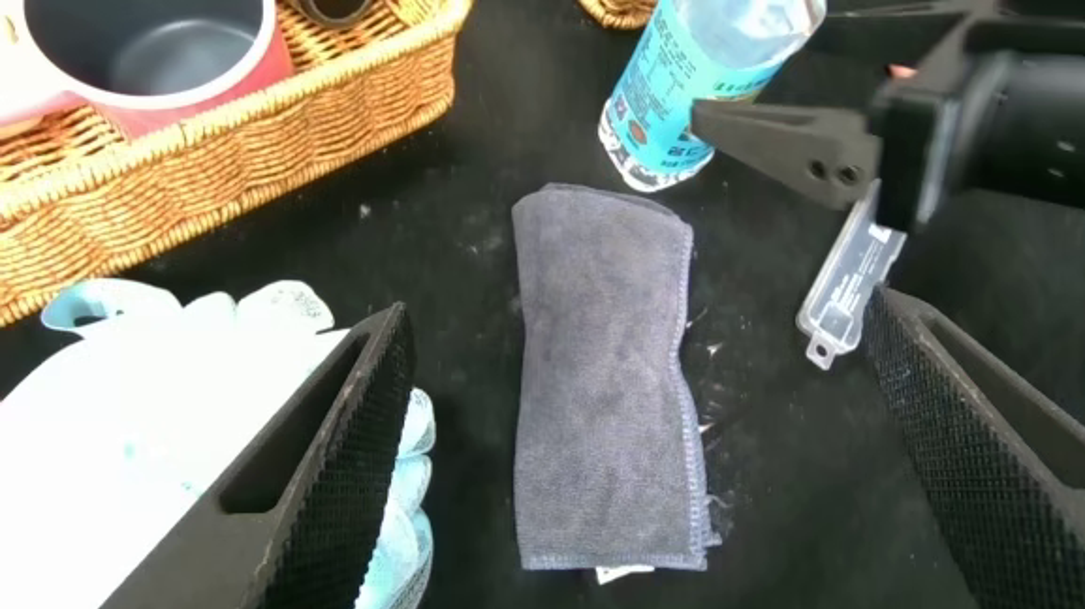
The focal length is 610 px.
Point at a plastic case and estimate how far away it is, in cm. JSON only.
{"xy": [849, 282], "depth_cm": 36.3}
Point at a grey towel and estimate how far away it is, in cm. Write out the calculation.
Pixel: (606, 376)
Edges: (592, 189), (620, 564)
Apparent span = √((620 − 592)² + (564 − 189)²) = 376 px
Actual span ≈ 17.3 cm
Distance from the camera = focal length × actual span ÷ apparent span = 610 × 17.3 ÷ 376 = 28.1 cm
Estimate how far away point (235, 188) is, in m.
0.268
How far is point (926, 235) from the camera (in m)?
0.401
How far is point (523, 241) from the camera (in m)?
0.292
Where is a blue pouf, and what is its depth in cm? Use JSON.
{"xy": [113, 376], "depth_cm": 17.6}
